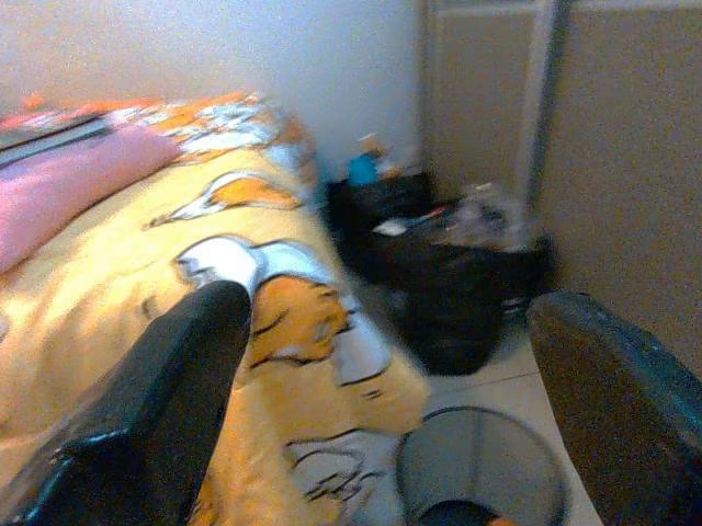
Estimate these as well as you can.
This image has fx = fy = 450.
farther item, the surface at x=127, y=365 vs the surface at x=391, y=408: surface at x=391, y=408
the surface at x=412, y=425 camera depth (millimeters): 681
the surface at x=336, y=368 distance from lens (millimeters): 607
